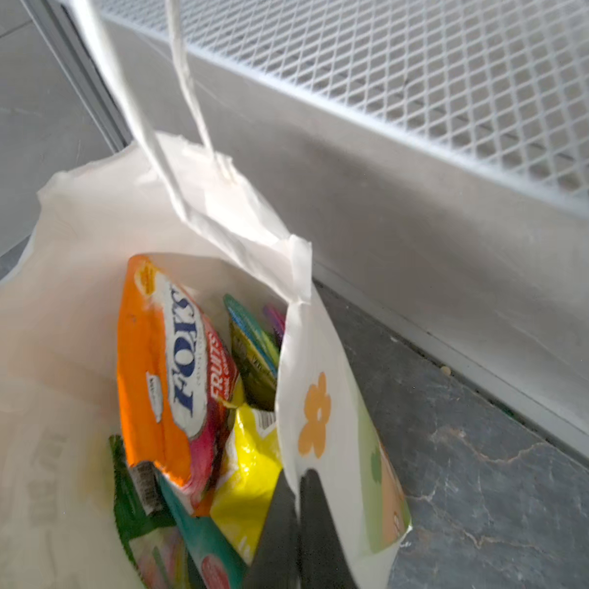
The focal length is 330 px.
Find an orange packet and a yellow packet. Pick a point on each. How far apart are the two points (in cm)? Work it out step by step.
Orange packet: pixel (179, 377), depth: about 16.8 cm
Yellow packet: pixel (251, 467), depth: about 16.8 cm
Offset across the image: about 5.6 cm
Depth offset = 16.8 - 16.8 = 0.0 cm
Straight-line distance = sqrt(offset across the image^2 + depth offset^2) = sqrt(5.6^2 + 0.0^2) = 5.6 cm
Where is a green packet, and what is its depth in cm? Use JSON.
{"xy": [248, 338], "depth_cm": 19.6}
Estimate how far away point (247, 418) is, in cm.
16.3
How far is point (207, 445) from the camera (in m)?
0.17
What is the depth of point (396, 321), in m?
0.38
